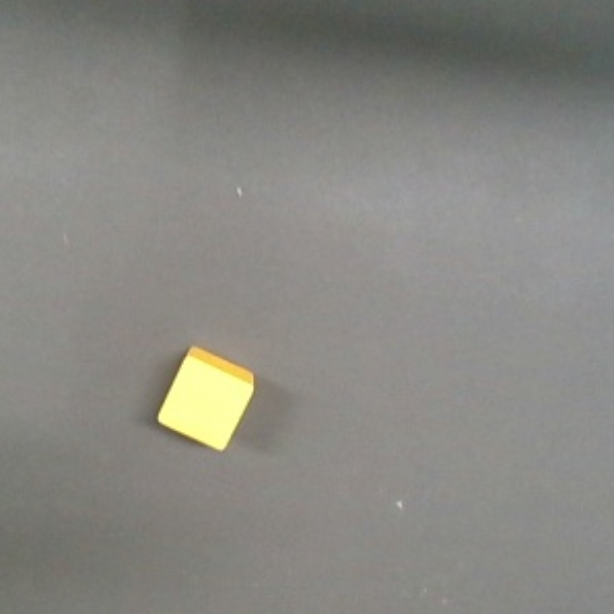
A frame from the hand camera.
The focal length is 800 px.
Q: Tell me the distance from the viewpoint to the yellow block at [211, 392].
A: 53.3 centimeters
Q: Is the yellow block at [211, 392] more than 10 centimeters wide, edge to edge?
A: Nope
